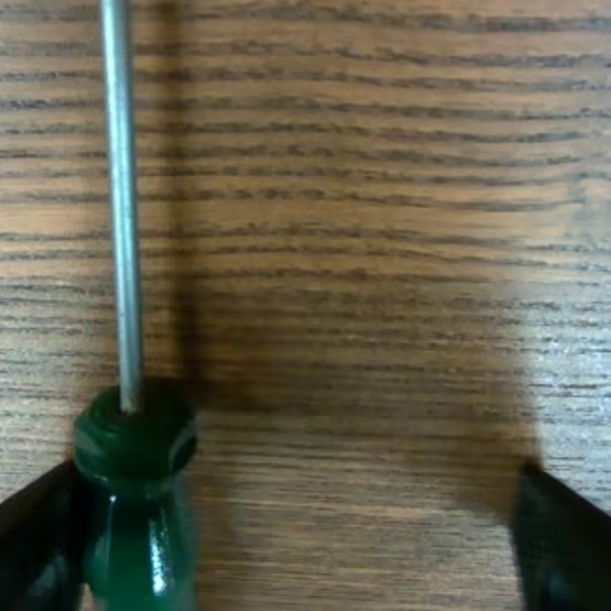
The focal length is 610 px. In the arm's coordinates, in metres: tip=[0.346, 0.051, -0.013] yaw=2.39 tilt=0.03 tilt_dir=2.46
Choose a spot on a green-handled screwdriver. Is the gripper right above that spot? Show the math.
Green-handled screwdriver: pixel (137, 488)
Going straight down, the gripper lands at: (296, 486)
Offset right in the image ≈ -0.022 m
Offset up in the image ≈ 0.011 m
Image right, in the arm's axes = (cos(yaw), sin(yaw)) = (cos(2.39), sin(2.39)) = (-0.731, 0.683)
Image up, in the arm's axes = (-sin(yaw), cos(yaw)) = (-0.683, -0.731)
Move = offset right × image right + offset up × image up = -0.022 × (-0.731, 0.683) + 0.011 × (-0.683, -0.731) = (0.009, -0.023) m
Target = tip + move = (0.346, 0.051) + (0.009, -0.023) = (0.355, 0.028) m
Length of the move = √(0.009² + (-0.023)²) = 0.025 m
Lined up (within 0.02 m)? 0.025 ≥ 0.02, so no
